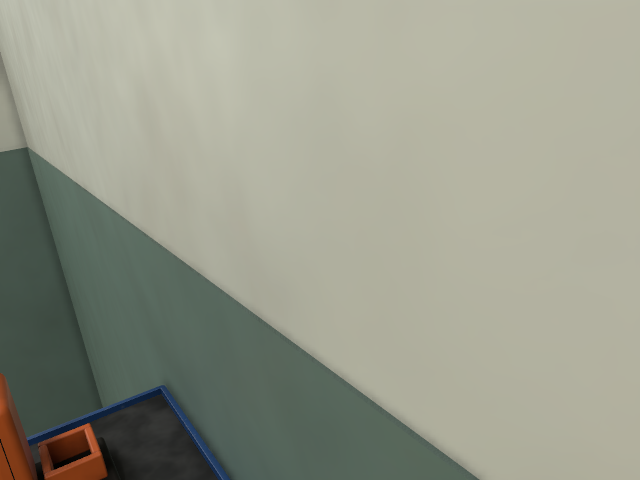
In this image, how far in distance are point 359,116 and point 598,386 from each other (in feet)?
0.504

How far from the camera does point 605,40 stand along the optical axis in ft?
0.536

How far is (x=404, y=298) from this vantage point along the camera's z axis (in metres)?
0.287

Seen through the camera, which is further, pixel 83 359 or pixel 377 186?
pixel 83 359

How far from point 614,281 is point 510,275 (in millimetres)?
43

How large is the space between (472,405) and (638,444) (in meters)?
0.080

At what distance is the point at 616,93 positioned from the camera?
16.5 cm

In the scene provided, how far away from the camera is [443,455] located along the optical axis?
292 millimetres

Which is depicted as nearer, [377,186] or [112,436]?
[377,186]

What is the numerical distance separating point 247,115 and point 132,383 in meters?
1.143

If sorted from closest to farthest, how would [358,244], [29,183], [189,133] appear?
[358,244] < [189,133] < [29,183]

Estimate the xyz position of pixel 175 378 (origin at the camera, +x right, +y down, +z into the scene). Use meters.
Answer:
(-0.214, 0.205, 0.868)

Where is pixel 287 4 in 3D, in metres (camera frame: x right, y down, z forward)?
(-0.017, -0.123, 0.307)

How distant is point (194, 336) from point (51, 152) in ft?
3.708

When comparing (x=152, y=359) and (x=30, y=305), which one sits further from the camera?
(x=30, y=305)

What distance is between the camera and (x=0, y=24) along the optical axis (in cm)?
189.0

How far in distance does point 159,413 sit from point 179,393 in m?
0.057

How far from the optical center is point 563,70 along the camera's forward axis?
0.177m

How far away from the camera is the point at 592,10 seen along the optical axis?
6.47 inches

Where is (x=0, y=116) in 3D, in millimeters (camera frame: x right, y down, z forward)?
(-1238, -479, 2275)

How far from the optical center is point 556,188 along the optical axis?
0.191 m

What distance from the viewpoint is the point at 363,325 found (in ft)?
1.083

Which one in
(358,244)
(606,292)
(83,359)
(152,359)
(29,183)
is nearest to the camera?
(606,292)
